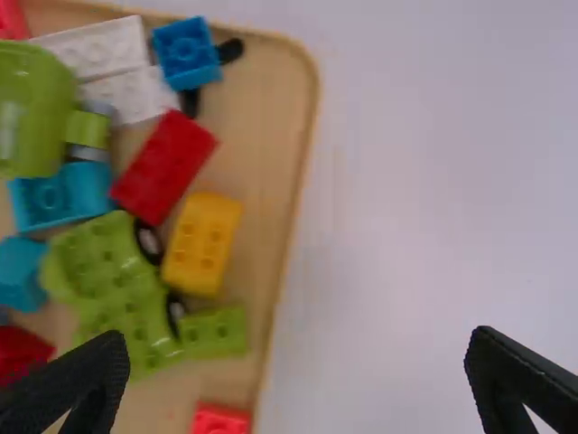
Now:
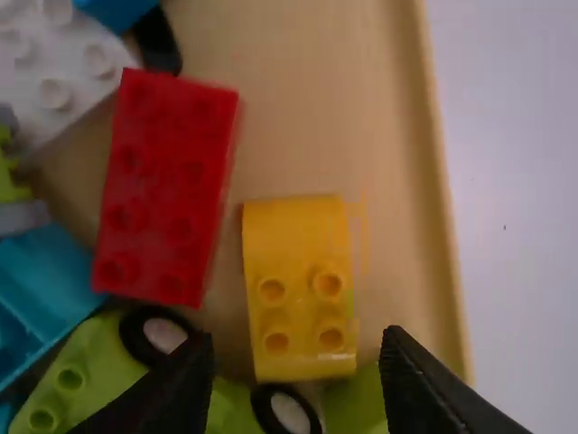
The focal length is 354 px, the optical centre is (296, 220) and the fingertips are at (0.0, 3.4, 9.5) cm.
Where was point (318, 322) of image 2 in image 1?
[203, 253]
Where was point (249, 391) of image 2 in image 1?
[164, 291]
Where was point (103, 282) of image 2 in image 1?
[118, 193]
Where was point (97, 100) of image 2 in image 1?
[153, 115]
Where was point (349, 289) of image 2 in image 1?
[226, 243]
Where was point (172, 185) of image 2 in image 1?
[167, 164]
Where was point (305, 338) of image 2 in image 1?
[194, 259]
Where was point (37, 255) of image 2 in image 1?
[93, 173]
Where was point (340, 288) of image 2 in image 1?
[221, 240]
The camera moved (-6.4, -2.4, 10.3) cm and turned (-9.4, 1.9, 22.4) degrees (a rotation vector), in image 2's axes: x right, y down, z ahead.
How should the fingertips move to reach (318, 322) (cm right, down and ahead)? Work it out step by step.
In image 1: (203, 253)
Lens distortion: small
With the camera's turn undone = (203, 253) rotated by (9.4, -1.9, -22.4) degrees = (200, 232)
Parallax in x = 200 - 318 = -118 px
Pixels from centre = 200 - 296 = -96 px
Depth = (focal length * move right - pixels from centre * move ahead) / parallax = (354 * (-6.4) - (-96) * 10.3) / (-118) = (-2265.6 - (-988.8)) / (-118) = -1276.8 / (-118) = 10.8 cm
Right of the camera = (x - centre x) * depth / focal length = (318 - 296) * 10.8 / 354 = 0.7 cm
Down from the camera = (y - centre y) * depth / focal length = (322 - 220) * 10.8 / 354 = 3.1 cm
Offset = (right, down, depth) - fingertips = (0.7, 3.1, 10.8) - (0.0, 3.4, 9.5) = (0.7, -0.3, 1.3) cm
Is that point where the fingertips would close? maybe
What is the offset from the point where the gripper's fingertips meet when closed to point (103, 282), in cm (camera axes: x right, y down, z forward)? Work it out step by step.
In image 1: (118, 193)
Lens distortion: small
With the camera's turn undone = (118, 193) rotated by (9.4, -1.9, -22.4) degrees = (93, 209)
Parallax in y = 209 - 282 = -73 px
Pixels from centre = 209 - 220 = -11 px
Depth = (focal length * move down - pixels from centre * move ahead) / parallax = (354 * (-2.4) - (-11) * 10.3) / (-73) = (-849.6 - (-113.3)) / (-73) = -736.3 / (-73) = 10.1 cm
Right of the camera = (x - centre x) * depth / focal length = (103 - 296) * 10.1 / 354 = -5.5 cm
Down from the camera = (y - centre y) * depth / focal length = (282 - 220) * 10.1 / 354 = 1.8 cm
Offset = (right, down, depth) - fingertips = (-5.5, 1.8, 10.1) - (0.0, 3.4, 9.5) = (-5.5, -1.6, 0.6) cm
Is that point where the fingertips would close? no
